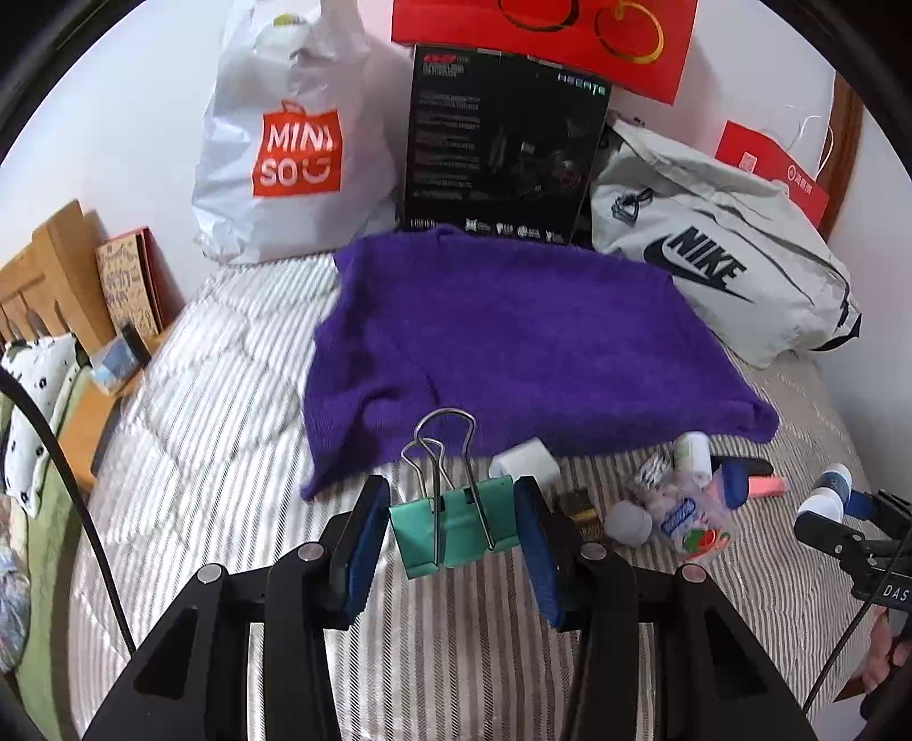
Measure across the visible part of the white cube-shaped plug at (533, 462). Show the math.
True size ≈ 3.5 cm
Edges: (497, 454), (559, 468)
Size in pixels = √((559 - 497)² + (468 - 454)²) = 64 px
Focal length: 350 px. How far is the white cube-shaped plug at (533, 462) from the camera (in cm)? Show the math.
Distance = focal length · true size / size in pixels = 350 · 3.5 / 64 = 19.1 cm
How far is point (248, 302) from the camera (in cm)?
28.8
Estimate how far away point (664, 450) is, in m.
0.22
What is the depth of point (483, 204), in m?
0.36
